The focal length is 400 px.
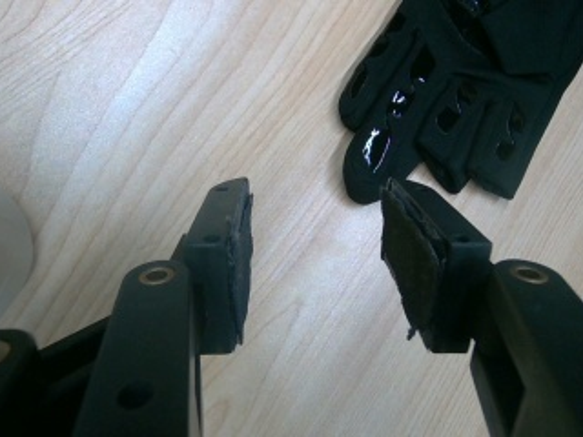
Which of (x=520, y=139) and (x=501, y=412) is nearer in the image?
(x=501, y=412)

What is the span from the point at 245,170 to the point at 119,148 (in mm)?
51

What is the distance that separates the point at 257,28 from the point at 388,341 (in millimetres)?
152

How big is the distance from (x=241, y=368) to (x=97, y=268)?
6.8cm

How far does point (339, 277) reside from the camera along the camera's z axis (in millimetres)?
171

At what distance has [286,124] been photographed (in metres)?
0.175

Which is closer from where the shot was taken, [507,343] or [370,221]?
[507,343]

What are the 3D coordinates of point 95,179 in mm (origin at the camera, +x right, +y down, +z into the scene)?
(-76, -15, 153)

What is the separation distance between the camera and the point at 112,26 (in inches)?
6.42

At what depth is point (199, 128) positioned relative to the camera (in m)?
0.166

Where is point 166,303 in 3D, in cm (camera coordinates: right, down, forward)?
(-2.1, 1.4, 6.7)

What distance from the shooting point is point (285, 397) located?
0.158m

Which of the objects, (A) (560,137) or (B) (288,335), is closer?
(B) (288,335)

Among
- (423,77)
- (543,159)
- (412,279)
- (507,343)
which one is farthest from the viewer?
(543,159)

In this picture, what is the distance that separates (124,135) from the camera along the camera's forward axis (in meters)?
0.158

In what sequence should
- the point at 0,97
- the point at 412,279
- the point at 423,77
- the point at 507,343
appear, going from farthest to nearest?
the point at 423,77 > the point at 0,97 > the point at 412,279 > the point at 507,343

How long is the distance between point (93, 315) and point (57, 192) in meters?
0.049

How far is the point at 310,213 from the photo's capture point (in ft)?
0.563

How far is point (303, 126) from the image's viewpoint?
0.581 ft

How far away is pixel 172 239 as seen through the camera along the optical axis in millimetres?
156

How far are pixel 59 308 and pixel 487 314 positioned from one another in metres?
0.141

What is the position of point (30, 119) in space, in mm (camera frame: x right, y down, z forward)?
(-101, -38, 150)

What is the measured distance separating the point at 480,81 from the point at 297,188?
103mm
